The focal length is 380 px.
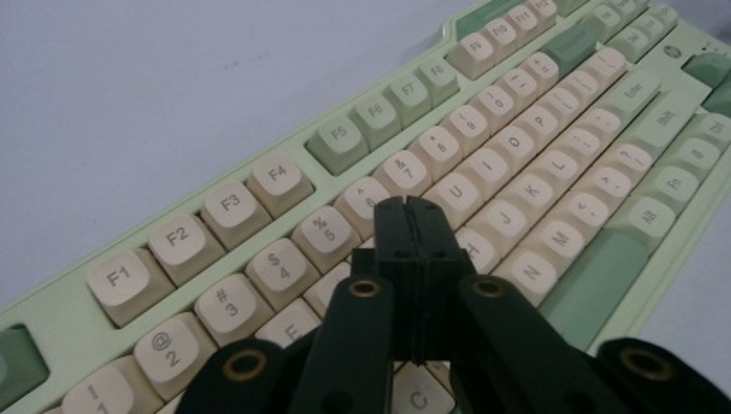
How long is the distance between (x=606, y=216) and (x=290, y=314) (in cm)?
11.9

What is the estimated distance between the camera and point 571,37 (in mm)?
189

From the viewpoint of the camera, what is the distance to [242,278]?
0.12 metres

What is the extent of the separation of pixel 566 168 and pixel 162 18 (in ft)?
0.82

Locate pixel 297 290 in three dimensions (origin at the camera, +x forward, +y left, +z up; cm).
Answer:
(11.8, 2.2, -2.6)

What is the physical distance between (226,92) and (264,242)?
116 millimetres

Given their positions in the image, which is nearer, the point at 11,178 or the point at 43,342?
the point at 43,342

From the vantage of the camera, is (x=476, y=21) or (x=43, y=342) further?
(x=476, y=21)

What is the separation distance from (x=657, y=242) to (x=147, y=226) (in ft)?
0.60

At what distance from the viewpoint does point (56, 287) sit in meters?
0.11

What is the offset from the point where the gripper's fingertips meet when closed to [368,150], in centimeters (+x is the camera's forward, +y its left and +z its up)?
(3.5, 0.9, 3.0)

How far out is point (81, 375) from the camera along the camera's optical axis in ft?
0.34

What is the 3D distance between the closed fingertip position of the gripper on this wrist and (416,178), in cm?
3.3

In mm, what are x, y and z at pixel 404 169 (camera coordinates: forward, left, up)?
(139, -14, 14)

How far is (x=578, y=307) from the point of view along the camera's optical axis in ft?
0.40

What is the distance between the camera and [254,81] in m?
0.21

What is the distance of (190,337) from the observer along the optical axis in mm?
105

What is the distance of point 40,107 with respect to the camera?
0.630ft

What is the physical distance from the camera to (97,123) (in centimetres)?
18.8

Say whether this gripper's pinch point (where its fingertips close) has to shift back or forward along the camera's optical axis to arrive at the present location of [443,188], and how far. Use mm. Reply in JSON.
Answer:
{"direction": "forward", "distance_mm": 26}

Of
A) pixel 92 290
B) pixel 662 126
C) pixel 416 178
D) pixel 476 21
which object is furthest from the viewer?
pixel 476 21

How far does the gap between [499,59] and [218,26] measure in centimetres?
17.1

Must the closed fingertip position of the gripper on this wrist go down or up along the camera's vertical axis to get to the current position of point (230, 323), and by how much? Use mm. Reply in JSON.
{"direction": "down", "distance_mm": 26}

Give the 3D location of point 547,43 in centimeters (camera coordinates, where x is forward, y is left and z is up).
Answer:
(18.5, -9.0, 8.1)

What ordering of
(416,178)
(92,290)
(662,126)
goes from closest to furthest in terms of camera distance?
1. (92,290)
2. (416,178)
3. (662,126)

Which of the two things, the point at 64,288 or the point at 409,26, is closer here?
the point at 64,288

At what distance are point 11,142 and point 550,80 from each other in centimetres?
26.0
